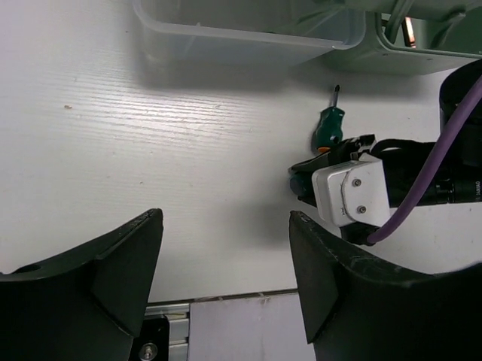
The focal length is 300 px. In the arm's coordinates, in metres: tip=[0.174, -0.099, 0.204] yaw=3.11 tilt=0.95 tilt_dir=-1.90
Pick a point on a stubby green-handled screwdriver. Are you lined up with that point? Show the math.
Stubby green-handled screwdriver: at (329, 130)
Going straight down, the gripper lands at: (165, 198)
Gap right in the image ≈ 0.196 m
Gap up in the image ≈ 0.084 m
Image right, in the arm's axes = (cos(yaw), sin(yaw)) = (cos(3.11), sin(3.11)) = (-1.000, 0.032)
Image up, in the arm's axes = (-sin(yaw), cos(yaw)) = (-0.032, -1.000)
Move = gap right * image right + gap up * image up = 0.196 * (-1.000, 0.032) + 0.084 * (-0.032, -1.000) = (-0.199, -0.078) m
Target = tip + move = (0.174, -0.099) + (-0.199, -0.078) = (-0.025, -0.177) m
Distance to move = sqrt((-0.199)^2 + (-0.078)^2) = 0.214 m
Lined up (within 0.02 m)? 0.214 >= 0.02, so no
